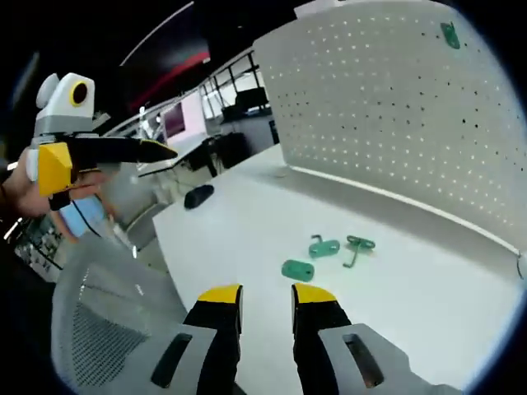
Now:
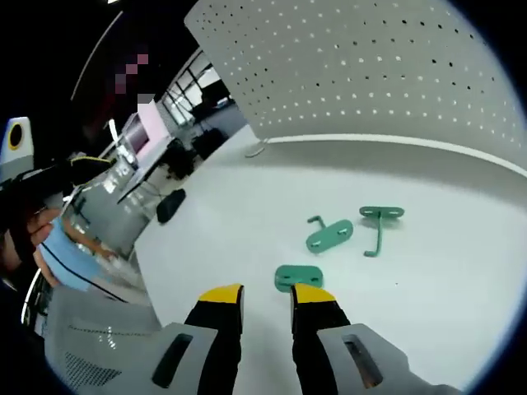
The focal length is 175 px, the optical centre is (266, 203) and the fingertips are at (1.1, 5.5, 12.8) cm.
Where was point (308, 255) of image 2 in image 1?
[306, 257]
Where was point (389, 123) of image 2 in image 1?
[395, 184]
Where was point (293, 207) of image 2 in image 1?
[299, 225]
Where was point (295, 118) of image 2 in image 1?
[320, 158]
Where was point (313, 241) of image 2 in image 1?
[313, 248]
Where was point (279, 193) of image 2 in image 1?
[294, 212]
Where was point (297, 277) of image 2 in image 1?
[298, 269]
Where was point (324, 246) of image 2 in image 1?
[319, 254]
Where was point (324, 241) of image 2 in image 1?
[320, 250]
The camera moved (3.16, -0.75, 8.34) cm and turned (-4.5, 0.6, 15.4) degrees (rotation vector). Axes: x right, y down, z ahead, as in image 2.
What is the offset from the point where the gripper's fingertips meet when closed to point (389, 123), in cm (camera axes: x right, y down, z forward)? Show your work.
In image 1: (395, 184)
Lens distortion: too large to triangulate
Depth by eye ≈ 18.3 cm
Right of the camera ≈ 17.5 cm
Down from the camera ≈ -11.4 cm
Offset = (right, down, depth) - fingertips = (17.5, -11.4, 18.3) - (1.1, 5.5, 12.8) = (16.4, -16.9, 5.5) cm
Is that point where the fingertips would close? no
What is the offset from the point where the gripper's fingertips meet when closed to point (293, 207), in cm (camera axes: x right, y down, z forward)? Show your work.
In image 1: (299, 225)
Lens distortion: small
Corrected for the turn = (299, 225) rotated by (4.5, -0.6, -15.4) degrees = (300, 202)
Shift in x = 300 - 293 = 7 px, too small to triangulate
Depth by eye ≈ 20.6 cm
Right of the camera = (x - centre x) × depth / focal length = (293 - 266) × 20.6 / 175 = 3.2 cm
Down from the camera = (y - centre y) × depth / focal length = (207 - 203) × 20.6 / 175 = 0.5 cm
Offset = (right, down, depth) - fingertips = (3.2, 0.5, 20.6) - (1.1, 5.5, 12.8) = (2.1, -5.0, 7.8) cm
Is that point where the fingertips would close? no
